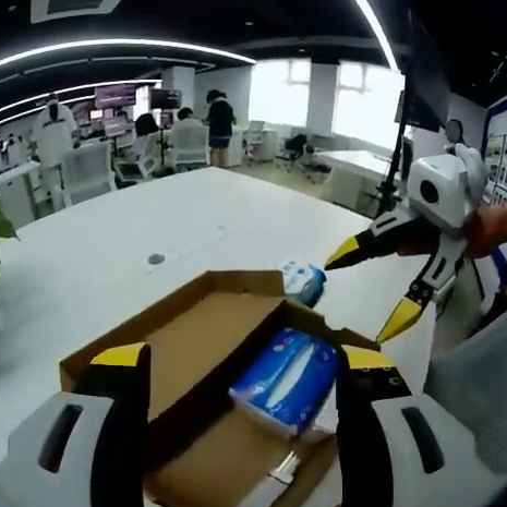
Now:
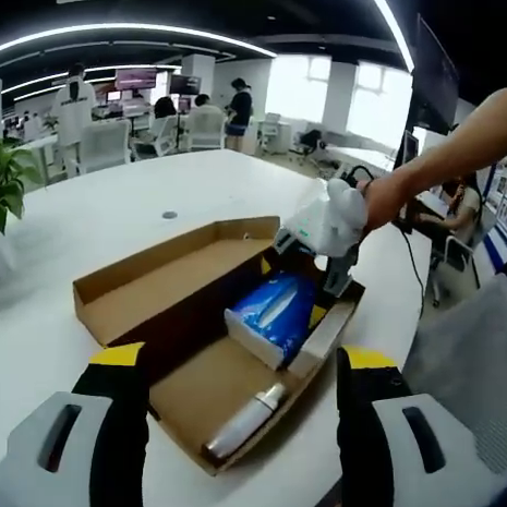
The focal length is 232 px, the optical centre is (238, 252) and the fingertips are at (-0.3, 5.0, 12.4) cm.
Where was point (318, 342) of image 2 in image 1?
[330, 416]
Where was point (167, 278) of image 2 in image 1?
[159, 354]
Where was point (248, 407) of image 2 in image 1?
[261, 484]
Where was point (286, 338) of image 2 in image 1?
[298, 413]
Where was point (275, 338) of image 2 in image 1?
[286, 415]
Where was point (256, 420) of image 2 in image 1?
[271, 496]
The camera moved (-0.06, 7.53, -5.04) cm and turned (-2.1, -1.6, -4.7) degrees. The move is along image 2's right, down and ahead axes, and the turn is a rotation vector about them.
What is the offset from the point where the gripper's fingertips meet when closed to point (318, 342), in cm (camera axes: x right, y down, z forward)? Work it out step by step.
In image 1: (330, 416)
Lens distortion: too large to triangulate
Depth ≈ 24.2 cm
Right of the camera ≈ 9.3 cm
Down from the camera ≈ 10.4 cm
Offset = (right, down, depth) - fingertips = (9.3, 10.4, 24.2) - (-0.3, 5.0, 12.4) = (9.6, 5.4, 11.8) cm
Is that point where the fingertips would close? no
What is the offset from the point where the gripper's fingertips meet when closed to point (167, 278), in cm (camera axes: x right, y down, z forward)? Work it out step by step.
In image 1: (159, 354)
Lens distortion: too large to triangulate
Depth ≈ 32.5 cm
Right of the camera ≈ -10.3 cm
Down from the camera ≈ 3.7 cm
Offset = (right, down, depth) - fingertips = (-10.3, 3.7, 32.5) - (-0.3, 5.0, 12.4) = (-10.0, -1.3, 20.1) cm
Is that point where the fingertips would close? no
